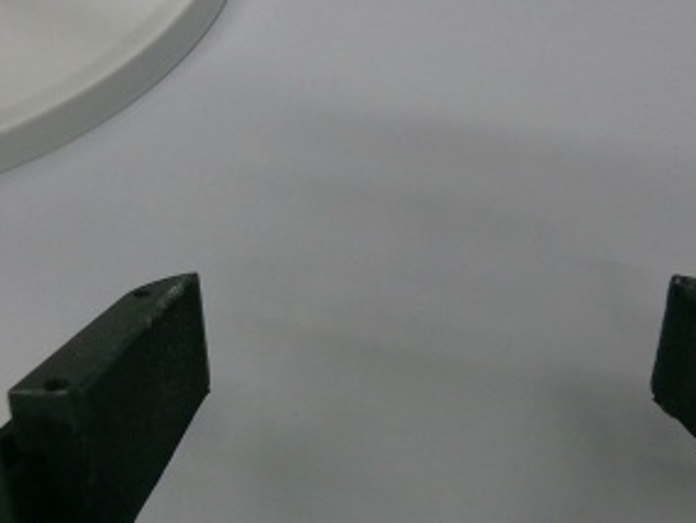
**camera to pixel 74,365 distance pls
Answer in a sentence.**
Pixel 74,365 is at a depth of 6.6 cm.

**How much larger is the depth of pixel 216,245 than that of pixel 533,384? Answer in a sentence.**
From the viewpoint, pixel 216,245 is farther than pixel 533,384 by approximately 2.2 cm.

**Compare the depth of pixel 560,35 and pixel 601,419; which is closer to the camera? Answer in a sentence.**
Between pixel 560,35 and pixel 601,419, the one closer to the camera is pixel 601,419.

